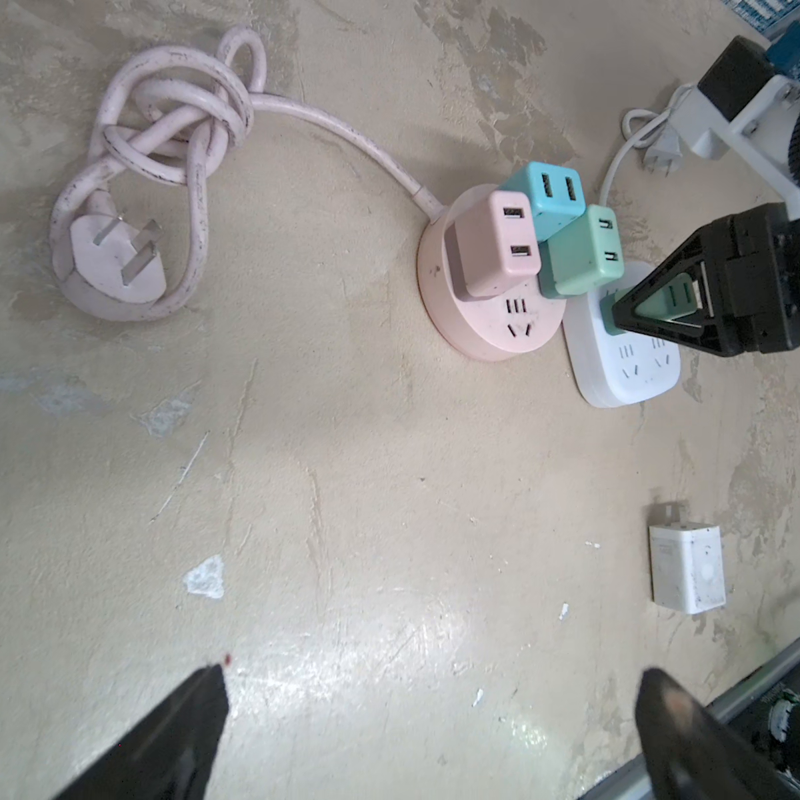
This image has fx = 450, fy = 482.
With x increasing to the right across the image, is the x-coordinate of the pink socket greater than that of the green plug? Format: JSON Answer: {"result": "no"}
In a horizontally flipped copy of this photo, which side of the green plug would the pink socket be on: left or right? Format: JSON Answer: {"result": "right"}
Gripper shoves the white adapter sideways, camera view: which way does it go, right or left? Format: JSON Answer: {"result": "right"}
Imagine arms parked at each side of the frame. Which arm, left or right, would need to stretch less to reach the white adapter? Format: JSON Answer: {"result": "right"}
